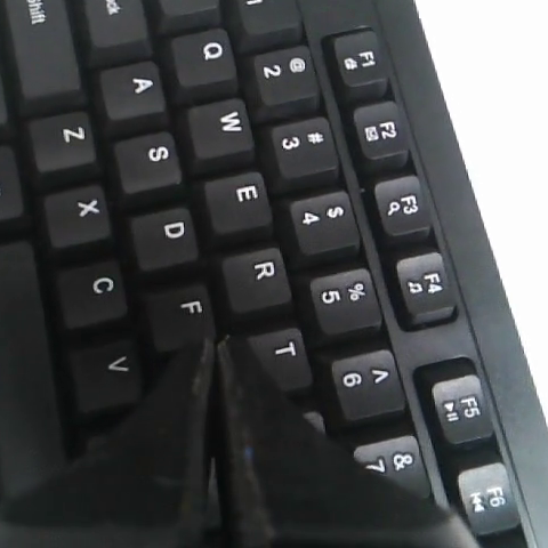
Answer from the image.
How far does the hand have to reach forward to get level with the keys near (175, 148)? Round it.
0.04 meters in the pointing direction.
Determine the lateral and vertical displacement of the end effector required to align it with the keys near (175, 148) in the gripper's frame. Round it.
Move 0.01 meters left and 0.05 meters up.
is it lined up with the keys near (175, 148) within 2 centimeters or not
no
